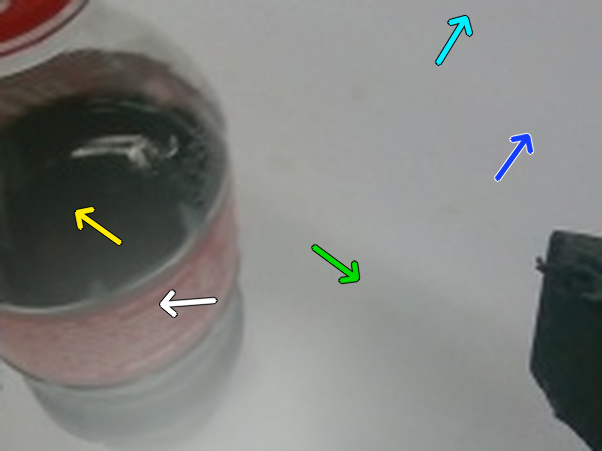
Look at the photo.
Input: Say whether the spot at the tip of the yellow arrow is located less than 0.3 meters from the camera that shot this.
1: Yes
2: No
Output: 1
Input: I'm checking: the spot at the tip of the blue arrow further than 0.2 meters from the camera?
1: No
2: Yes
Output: 2
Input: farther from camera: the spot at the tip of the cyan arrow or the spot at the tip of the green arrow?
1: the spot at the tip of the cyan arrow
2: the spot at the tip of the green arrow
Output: 1
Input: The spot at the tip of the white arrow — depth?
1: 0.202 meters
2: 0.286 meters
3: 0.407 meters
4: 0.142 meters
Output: 4
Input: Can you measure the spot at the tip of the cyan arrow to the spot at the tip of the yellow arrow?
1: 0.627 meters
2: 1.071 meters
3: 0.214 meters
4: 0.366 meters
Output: 3
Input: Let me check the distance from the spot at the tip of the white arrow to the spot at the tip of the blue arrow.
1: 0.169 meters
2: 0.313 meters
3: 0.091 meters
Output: 1
